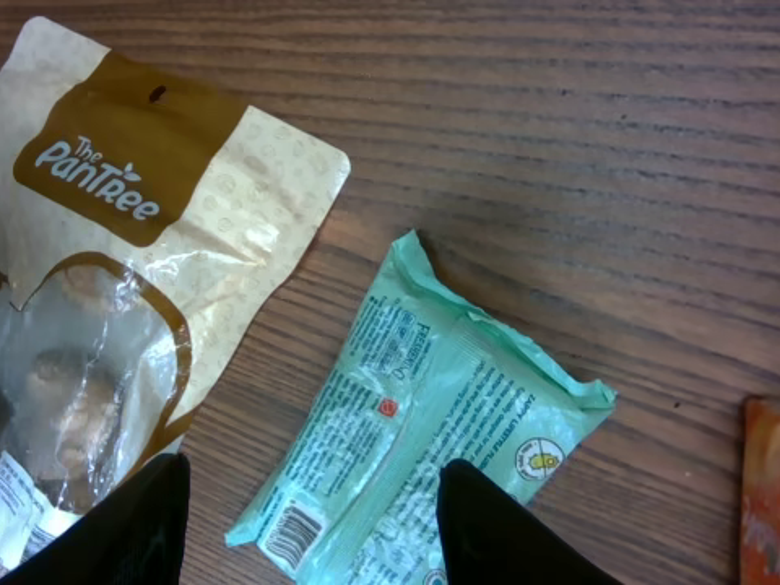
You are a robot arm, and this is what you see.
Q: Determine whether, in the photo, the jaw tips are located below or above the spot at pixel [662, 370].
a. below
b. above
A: a
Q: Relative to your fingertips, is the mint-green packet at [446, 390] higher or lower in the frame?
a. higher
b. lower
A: a
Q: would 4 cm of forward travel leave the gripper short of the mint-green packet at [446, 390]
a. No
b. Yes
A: b
